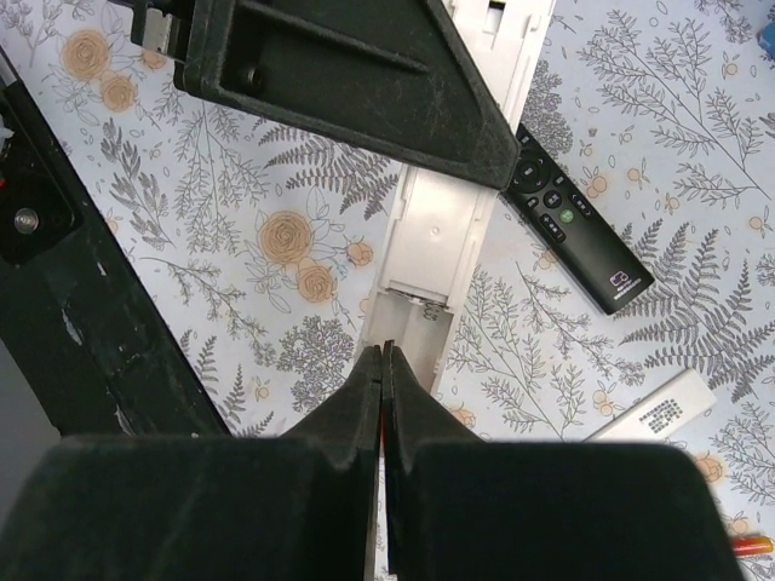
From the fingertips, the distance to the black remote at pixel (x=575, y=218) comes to 22.5 cm.
